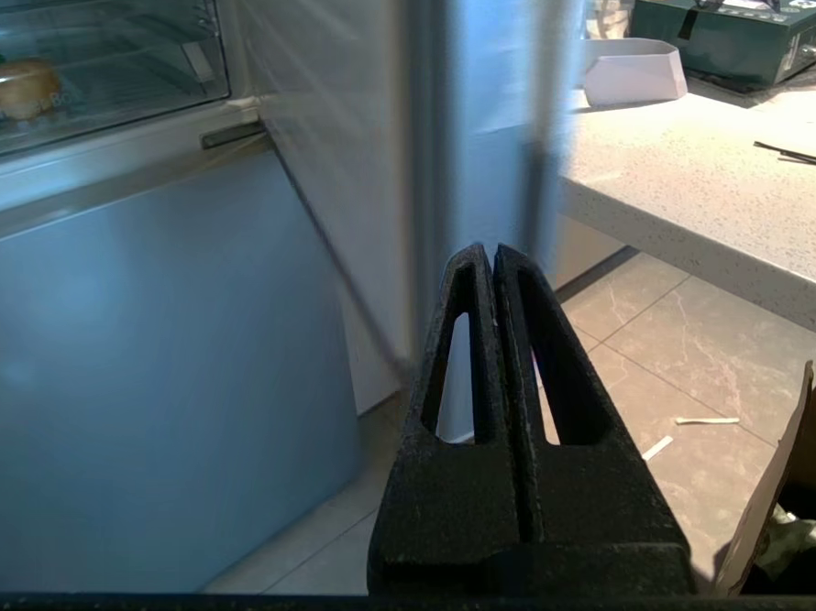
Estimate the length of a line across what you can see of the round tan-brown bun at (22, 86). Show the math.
Actual span ~ 6.6 cm
Edges: (18, 59), (28, 119)
Span in the image = sqrt((28 - 18)**2 + (119 - 59)**2) = 61 px
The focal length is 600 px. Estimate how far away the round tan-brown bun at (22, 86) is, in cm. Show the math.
Depth = focal length * actual span / span in the image = 600 * 6.6 / 61 = 64.9 cm
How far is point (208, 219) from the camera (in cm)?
77.2
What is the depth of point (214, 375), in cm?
88.5
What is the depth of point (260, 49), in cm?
69.6
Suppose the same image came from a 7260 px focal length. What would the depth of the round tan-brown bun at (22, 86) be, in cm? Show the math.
Depth = focal length * actual span / span in the image = 7260 * 6.6 / 61 = 785.5 cm
